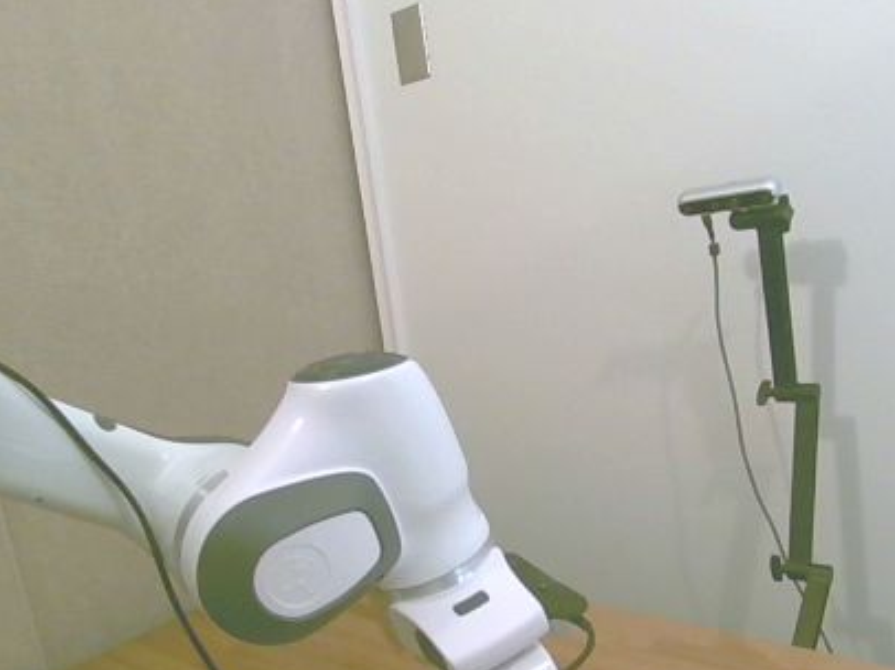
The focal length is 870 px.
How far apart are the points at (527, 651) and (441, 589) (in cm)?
6.0
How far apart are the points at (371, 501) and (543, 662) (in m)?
0.133
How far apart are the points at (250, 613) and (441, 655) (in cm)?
10.8
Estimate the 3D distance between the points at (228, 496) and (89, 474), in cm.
11.0
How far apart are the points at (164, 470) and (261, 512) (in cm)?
12.3
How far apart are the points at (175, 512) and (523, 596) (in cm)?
20.4
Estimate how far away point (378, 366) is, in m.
0.471
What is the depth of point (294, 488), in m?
0.448
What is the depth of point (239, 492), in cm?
44.8
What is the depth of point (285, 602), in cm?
44.5
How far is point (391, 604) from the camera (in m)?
0.513
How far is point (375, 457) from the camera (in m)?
0.471
